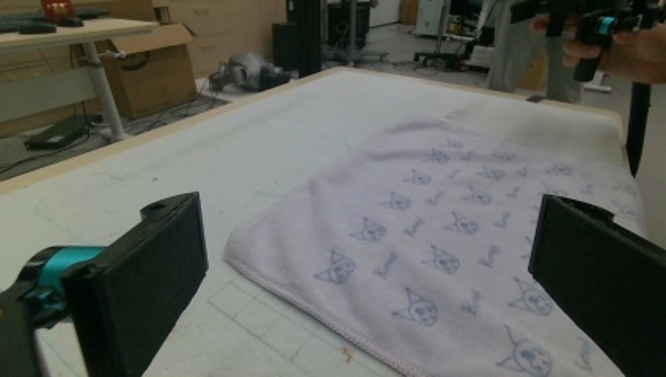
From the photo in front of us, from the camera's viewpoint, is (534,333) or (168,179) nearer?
(534,333)

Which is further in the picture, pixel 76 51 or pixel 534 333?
pixel 76 51

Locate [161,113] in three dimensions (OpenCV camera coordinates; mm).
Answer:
(-1136, -493, 2237)

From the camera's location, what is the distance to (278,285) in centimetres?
23.5

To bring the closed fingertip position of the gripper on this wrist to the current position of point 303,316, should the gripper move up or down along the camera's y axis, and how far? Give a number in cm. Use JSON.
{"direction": "down", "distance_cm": 7.3}

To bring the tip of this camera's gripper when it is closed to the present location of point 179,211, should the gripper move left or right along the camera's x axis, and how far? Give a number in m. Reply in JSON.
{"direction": "left", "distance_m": 0.045}

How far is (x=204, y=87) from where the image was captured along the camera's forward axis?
2.658m

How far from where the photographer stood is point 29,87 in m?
1.490

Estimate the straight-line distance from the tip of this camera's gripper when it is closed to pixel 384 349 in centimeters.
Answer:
11.9

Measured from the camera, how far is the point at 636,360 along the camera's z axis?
0.061 meters

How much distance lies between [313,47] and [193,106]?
1090mm

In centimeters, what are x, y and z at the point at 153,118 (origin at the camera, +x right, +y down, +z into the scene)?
(-115.1, -44.7, 216.9)

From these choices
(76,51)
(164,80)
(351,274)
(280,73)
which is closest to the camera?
(351,274)

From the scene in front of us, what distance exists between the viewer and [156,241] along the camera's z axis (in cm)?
6.9

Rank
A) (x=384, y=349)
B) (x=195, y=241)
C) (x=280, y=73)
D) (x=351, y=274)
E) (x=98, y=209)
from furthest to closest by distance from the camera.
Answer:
(x=280, y=73), (x=98, y=209), (x=351, y=274), (x=384, y=349), (x=195, y=241)

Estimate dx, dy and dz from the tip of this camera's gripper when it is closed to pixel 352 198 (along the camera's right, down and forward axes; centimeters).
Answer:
(0.9, 0.2, 20.9)

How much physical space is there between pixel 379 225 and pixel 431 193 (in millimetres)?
74

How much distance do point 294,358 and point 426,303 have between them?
0.091m

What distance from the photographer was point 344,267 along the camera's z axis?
248 millimetres

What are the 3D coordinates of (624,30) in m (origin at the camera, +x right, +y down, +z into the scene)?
(0.322, -0.175, 0.375)

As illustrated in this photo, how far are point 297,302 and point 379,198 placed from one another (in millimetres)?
136

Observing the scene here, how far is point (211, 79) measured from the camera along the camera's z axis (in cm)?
262.0

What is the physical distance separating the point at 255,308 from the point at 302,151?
0.749ft

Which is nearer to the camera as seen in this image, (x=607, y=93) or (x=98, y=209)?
(x=98, y=209)

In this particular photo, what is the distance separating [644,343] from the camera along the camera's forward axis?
0.060 meters

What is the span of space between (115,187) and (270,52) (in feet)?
10.655

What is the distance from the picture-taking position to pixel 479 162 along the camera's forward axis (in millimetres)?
386
